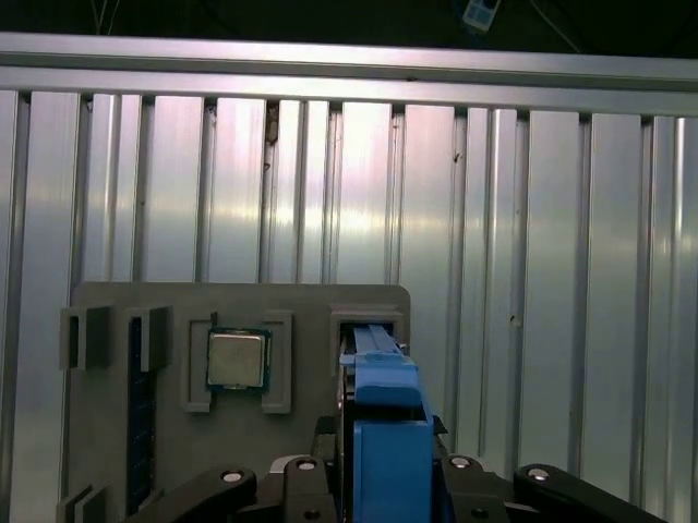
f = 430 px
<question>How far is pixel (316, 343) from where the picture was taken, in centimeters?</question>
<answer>Maybe 26.3 cm.</answer>
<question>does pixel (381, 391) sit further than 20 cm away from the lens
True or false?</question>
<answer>false</answer>
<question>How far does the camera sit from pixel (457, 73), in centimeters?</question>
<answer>Approximately 27.5 cm.</answer>
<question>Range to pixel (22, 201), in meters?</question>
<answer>Close to 0.276 m.</answer>
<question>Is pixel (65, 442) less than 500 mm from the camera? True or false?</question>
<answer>true</answer>
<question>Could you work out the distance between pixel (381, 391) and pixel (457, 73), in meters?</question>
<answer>About 0.232 m.</answer>
